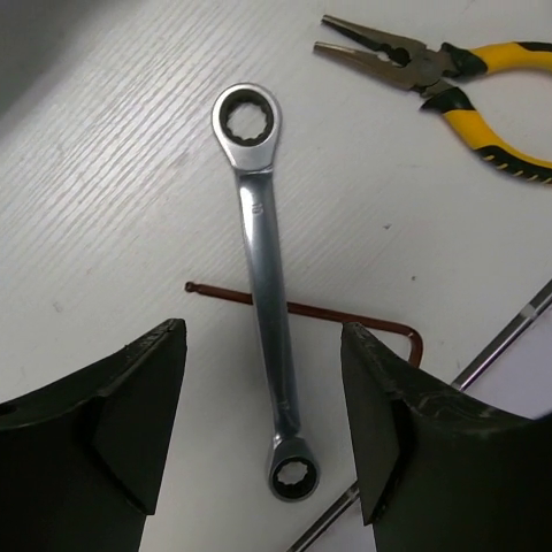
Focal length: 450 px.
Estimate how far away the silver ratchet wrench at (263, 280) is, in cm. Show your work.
Real span ≈ 23.4 cm
Edges: (243, 85), (287, 501)
Apparent span = √((287 − 243)² + (501 − 85)²) = 418 px
Depth = focal length × real span / apparent span = 450 × 23.4 / 418 = 25.2 cm
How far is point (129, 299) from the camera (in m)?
0.245
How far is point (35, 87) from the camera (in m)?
0.222
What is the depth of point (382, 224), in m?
0.259
